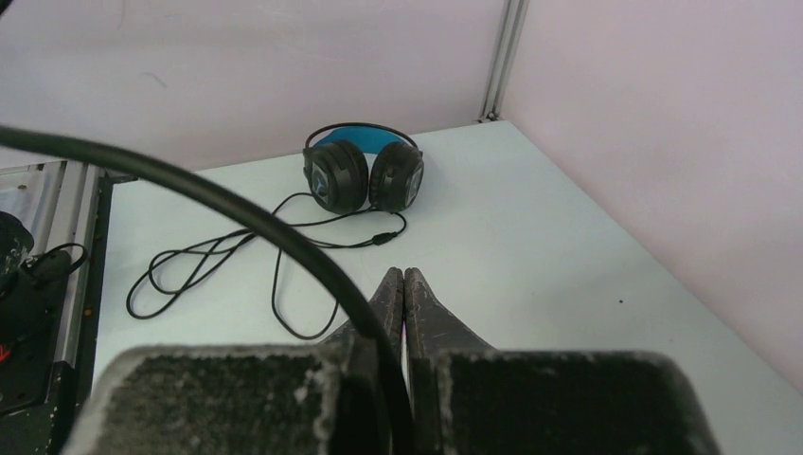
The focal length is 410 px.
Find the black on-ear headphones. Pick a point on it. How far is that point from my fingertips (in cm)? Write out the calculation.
Where the fingertips would meet: pixel (402, 277), depth ~ 14.9 cm
Black on-ear headphones: pixel (335, 165), depth ~ 52.5 cm
Ahead = object depth - fingertip depth = 52.5 - 14.9 = 37.6 cm
Right of the fingertips ~ -8.8 cm
Down from the fingertips ~ -9.8 cm
Distance = sqrt(ahead**2 + right**2 + down**2) = sqrt(37.6**2 + (-8.8)**2 + (-9.8)**2) = 39.8 cm
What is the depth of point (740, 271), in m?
0.488
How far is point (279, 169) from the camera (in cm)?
65.9
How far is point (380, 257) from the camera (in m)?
0.544
